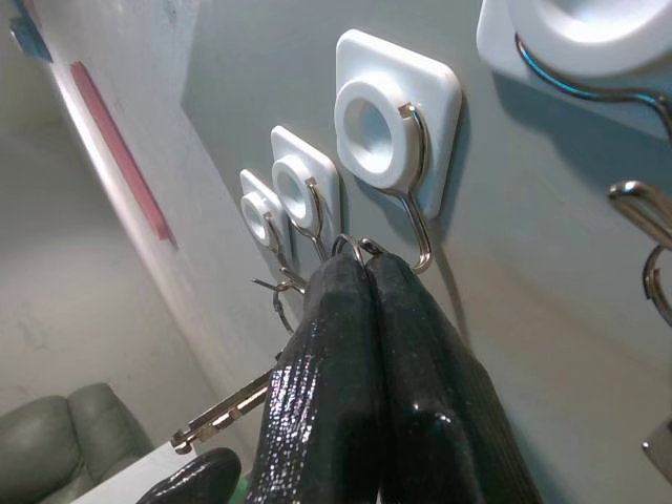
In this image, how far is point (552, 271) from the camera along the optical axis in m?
0.099

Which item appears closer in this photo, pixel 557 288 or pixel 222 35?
pixel 557 288

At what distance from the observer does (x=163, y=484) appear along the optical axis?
18.5 cm

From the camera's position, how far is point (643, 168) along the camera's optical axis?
72 millimetres

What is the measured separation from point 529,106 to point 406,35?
0.037 m

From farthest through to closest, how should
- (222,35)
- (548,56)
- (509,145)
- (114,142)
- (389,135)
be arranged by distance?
(114,142) > (222,35) > (389,135) > (509,145) > (548,56)

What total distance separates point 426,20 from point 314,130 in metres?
0.066

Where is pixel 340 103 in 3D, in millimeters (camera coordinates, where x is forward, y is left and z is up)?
(120, -2, 41)

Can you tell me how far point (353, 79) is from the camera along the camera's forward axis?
0.375 feet

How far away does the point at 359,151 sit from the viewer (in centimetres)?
12.5

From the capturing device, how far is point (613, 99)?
6.5 cm

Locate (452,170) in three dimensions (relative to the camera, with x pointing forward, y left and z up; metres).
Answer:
(0.110, -0.030, 0.020)

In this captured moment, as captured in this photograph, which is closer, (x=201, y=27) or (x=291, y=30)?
(x=291, y=30)

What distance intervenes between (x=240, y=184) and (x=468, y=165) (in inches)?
6.86

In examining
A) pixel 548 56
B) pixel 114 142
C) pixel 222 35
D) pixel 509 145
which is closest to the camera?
pixel 548 56

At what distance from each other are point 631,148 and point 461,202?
0.044m

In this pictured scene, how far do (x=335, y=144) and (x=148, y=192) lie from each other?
56.9 cm

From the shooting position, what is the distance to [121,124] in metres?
0.562

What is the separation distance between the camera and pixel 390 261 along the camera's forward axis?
0.095 meters

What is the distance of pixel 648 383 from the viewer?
0.091 m

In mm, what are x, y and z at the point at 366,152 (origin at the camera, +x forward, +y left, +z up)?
(123, -9, 28)

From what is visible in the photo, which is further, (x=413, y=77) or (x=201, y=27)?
(x=201, y=27)

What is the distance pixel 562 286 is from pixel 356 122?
6.8 cm
